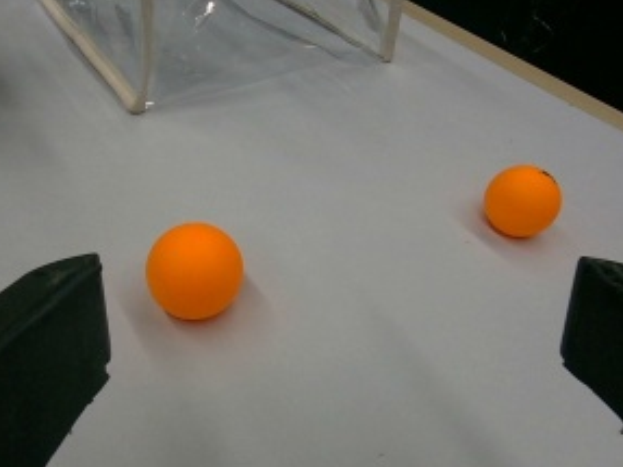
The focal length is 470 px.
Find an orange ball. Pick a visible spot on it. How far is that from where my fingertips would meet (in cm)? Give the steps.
Where the fingertips would meet: pixel (331, 278), depth ≈ 11.2 cm
Orange ball: pixel (194, 268), depth ≈ 18.1 cm
Forward = object depth - fingertip depth = 18.1 - 11.2 = 6.9 cm
Right of the fingertips ≈ -4.7 cm
Down from the fingertips ≈ 0.1 cm
Straight-line distance = √(forward² + right² + down²) = √(6.9² + (-4.7)² + 0.1²) = 8.3 cm
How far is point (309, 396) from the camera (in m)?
0.185
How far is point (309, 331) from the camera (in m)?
0.206
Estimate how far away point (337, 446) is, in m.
0.172
